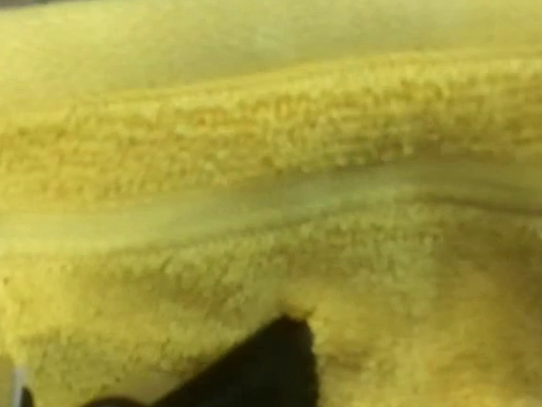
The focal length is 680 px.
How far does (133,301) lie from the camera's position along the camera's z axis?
0.14 meters

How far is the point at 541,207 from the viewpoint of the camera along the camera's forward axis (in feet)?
0.40

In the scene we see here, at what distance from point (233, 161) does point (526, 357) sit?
0.228 feet

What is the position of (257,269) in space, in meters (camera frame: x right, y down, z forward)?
(-0.002, 0.013, 0.132)

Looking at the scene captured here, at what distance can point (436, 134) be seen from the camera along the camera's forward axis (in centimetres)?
12.0

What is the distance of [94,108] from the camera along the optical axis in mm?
125

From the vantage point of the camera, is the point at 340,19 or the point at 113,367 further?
the point at 113,367

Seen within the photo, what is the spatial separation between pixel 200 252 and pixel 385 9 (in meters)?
0.06

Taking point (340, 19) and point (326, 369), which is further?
point (326, 369)

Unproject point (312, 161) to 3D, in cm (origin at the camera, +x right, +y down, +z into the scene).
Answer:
(0.8, -0.8, 12.4)

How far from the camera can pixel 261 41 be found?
11.9 cm

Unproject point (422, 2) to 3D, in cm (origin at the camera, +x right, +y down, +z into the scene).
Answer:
(2.5, -3.4, 11.3)

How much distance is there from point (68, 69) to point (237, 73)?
2.9 centimetres

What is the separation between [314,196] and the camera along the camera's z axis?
12.8cm

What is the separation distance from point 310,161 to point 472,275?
0.04 meters

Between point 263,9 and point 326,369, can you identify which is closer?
point 263,9

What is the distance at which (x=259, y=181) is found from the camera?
12.6 centimetres

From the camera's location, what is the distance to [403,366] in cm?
13.7

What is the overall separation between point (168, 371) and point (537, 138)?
83 millimetres

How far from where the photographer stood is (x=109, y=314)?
13.6 cm

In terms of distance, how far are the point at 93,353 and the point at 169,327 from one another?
15 mm
